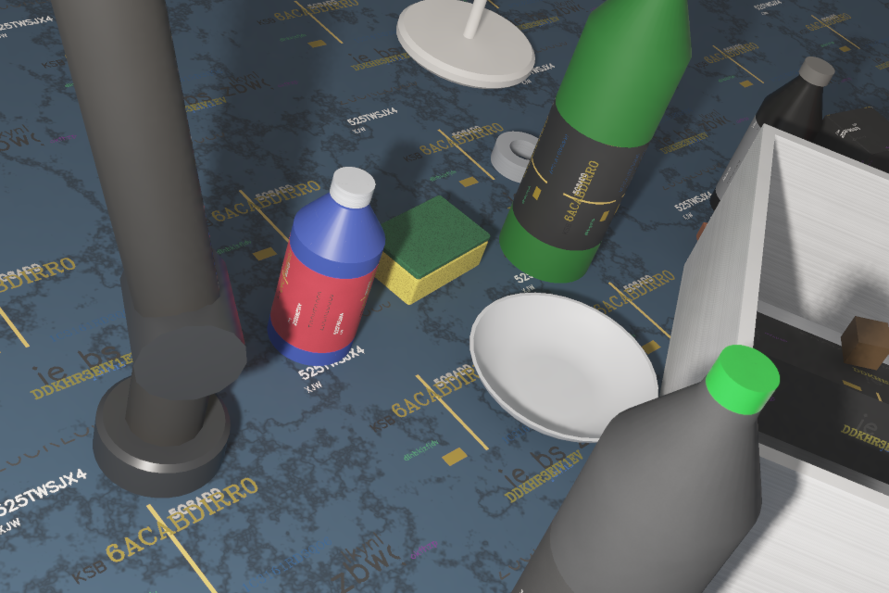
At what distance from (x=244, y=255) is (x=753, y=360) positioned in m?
0.52

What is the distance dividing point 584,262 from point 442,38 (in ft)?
1.18

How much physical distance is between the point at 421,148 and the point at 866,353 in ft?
1.50

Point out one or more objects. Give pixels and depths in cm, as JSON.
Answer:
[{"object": "bowl", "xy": [559, 364], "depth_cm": 97.3}, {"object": "bottle", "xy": [327, 272], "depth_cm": 83.5}]

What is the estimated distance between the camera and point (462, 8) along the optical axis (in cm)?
133.5

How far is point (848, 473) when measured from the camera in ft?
3.20

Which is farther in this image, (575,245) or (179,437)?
(575,245)

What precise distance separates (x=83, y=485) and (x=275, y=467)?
130 mm

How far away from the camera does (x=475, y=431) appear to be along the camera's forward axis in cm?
89.9

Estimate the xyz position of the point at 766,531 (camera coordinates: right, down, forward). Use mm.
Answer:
(206, 151, 752)

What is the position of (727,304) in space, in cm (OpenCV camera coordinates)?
(21.0, 0.6, 86.8)

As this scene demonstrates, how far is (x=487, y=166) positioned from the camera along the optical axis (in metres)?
1.16

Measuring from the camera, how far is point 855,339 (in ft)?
3.12

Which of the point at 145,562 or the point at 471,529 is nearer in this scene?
the point at 145,562

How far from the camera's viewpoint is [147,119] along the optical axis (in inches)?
22.77

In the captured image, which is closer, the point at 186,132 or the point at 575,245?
the point at 186,132

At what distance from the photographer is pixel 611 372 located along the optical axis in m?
0.97

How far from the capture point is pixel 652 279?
109.9cm
